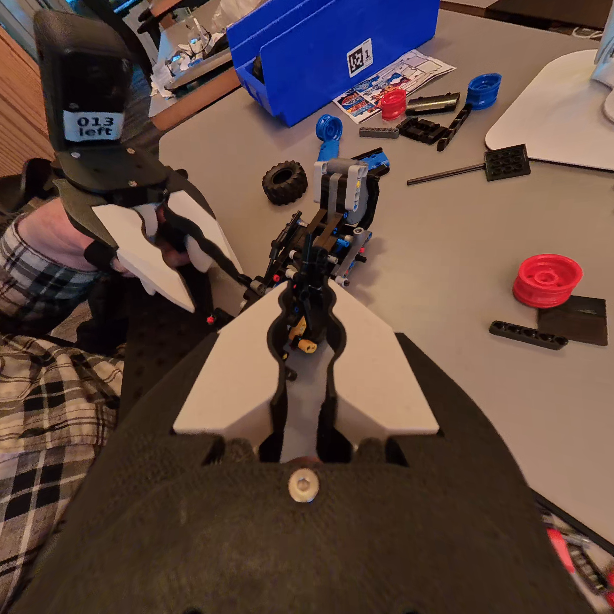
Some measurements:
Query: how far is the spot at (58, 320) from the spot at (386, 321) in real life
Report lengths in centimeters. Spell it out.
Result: forty-three centimetres
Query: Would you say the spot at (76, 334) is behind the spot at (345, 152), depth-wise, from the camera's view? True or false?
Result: true
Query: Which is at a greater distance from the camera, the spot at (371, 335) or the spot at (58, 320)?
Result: the spot at (58, 320)
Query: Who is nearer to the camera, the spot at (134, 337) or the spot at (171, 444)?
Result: the spot at (171, 444)
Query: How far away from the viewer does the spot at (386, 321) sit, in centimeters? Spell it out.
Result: twenty-one centimetres
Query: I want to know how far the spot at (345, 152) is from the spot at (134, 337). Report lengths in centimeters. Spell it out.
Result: thirty-four centimetres
